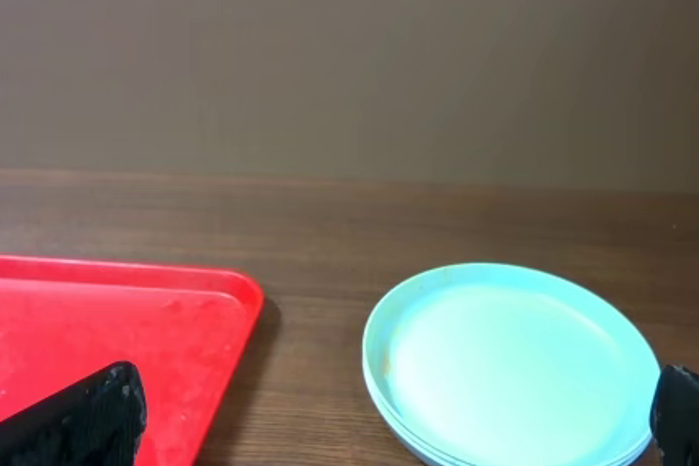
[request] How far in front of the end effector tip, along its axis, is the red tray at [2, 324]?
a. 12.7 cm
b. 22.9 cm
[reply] b.
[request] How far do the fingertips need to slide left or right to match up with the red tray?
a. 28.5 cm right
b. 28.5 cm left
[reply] b.
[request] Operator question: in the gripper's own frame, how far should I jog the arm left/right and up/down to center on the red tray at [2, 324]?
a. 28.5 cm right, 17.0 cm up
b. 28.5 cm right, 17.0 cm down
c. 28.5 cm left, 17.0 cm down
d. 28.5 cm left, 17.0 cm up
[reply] c.
